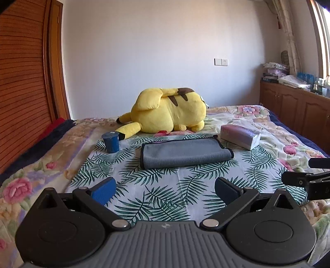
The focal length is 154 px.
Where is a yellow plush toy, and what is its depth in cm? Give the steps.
Position in the image: (171, 111)
Opposite edges: (131, 110), (206, 110)
Size in the image = 206 − 131 = 75 px
Physical size ≈ 37.0 cm
Depth = focal length × physical size ÷ size in the image = 154 × 37.0 ÷ 75 = 76.0 cm
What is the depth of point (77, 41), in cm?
129.4
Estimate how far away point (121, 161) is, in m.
0.488
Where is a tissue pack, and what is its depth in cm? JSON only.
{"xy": [240, 135], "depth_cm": 52.7}
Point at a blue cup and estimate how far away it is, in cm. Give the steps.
Position in the image: (111, 142)
Opposite edges: (110, 131), (110, 153)
Size in the image = 153 − 131 = 22 px
Physical size ≈ 8.0 cm
Depth = focal length × physical size ÷ size in the image = 154 × 8.0 ÷ 22 = 56.0 cm
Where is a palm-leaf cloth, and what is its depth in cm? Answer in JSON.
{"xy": [165, 185], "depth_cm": 37.2}
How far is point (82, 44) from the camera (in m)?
1.320
